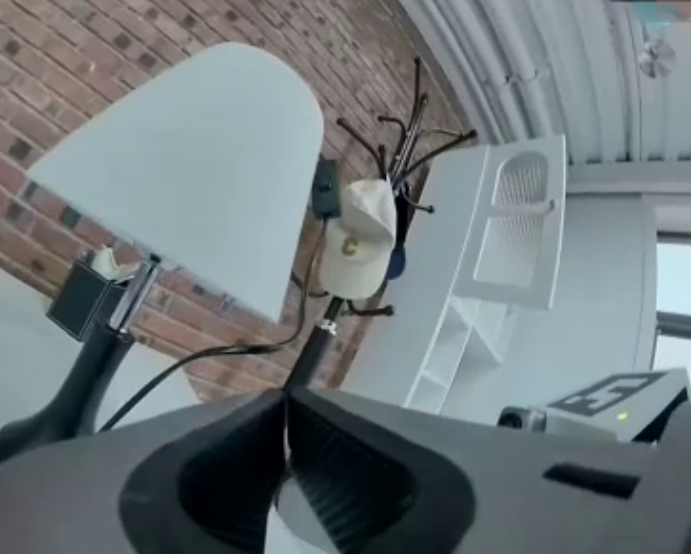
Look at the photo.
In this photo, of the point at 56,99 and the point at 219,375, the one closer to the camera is the point at 56,99.
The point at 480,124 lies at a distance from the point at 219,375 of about 2020 millimetres.
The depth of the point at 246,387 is 802 millimetres.
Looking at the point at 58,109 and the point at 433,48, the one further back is the point at 433,48.
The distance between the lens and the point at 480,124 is 1711 millimetres.
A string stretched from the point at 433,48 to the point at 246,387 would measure 1856 millimetres.
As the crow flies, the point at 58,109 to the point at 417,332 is 1140 millimetres.
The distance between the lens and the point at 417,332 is 934 millimetres.
